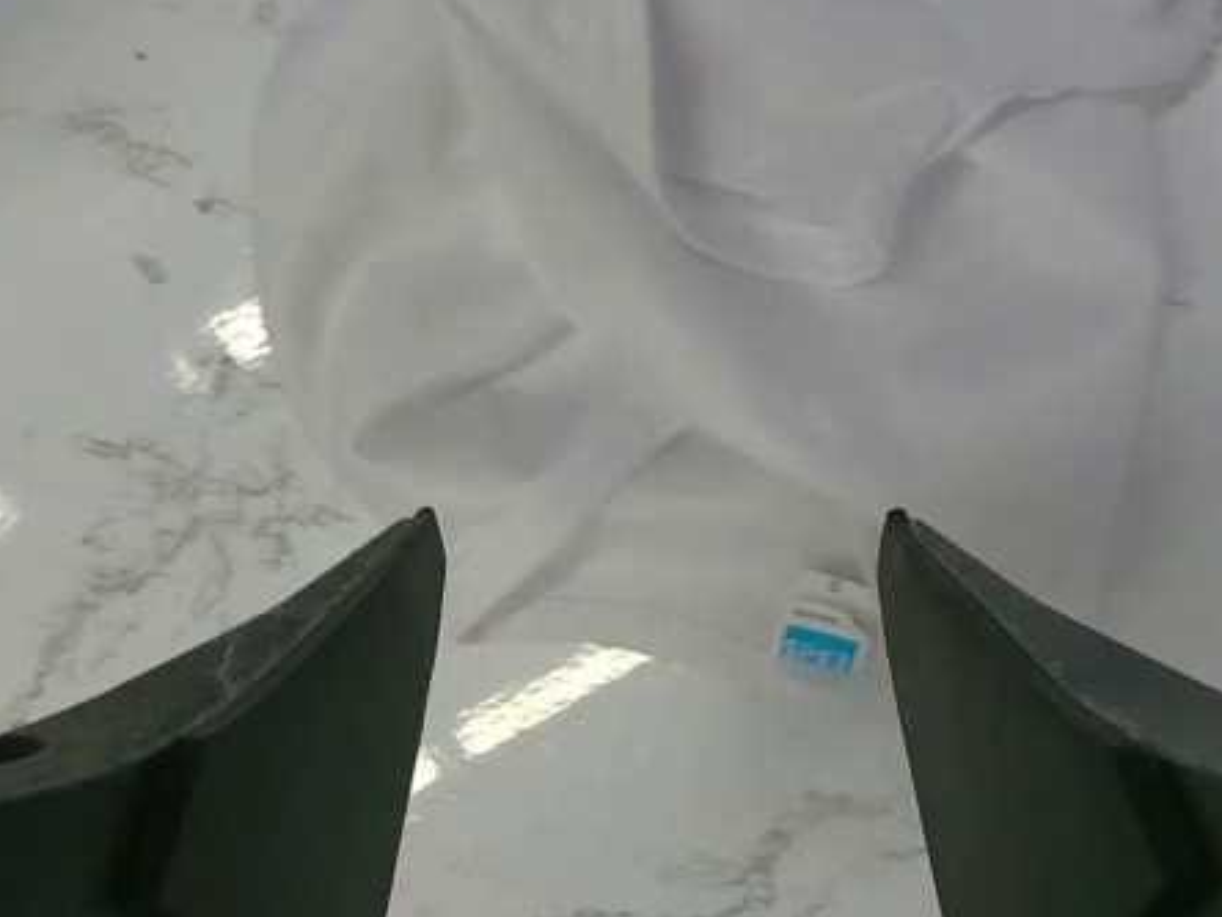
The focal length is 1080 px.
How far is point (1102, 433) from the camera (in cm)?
28.1
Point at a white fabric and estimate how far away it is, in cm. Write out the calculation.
Position in the image: (711, 172)
Edge pixels: (257, 198), (1157, 198)
Apparent span = 1157 - 257 = 900 px
Actual span ≈ 24.1 cm
Depth = focal length · actual span / apparent span = 1080 · 24.1 / 900 = 28.9 cm
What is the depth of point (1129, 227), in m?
0.275
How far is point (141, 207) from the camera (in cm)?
30.2
